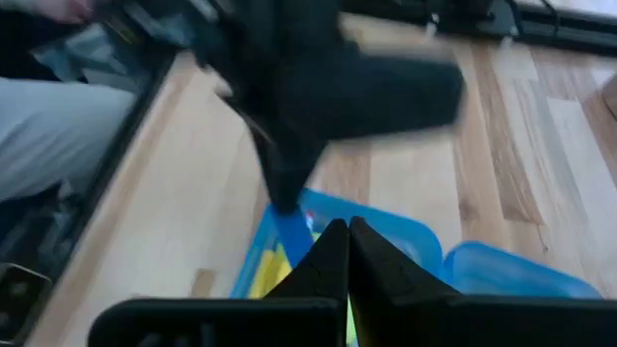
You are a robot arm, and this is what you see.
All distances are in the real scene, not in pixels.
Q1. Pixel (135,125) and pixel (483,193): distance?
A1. Roughly 353 mm

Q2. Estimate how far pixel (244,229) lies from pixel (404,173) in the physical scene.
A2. Roughly 167 mm

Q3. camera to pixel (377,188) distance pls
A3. Roughly 312 mm

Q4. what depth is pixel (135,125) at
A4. Roughly 319 mm

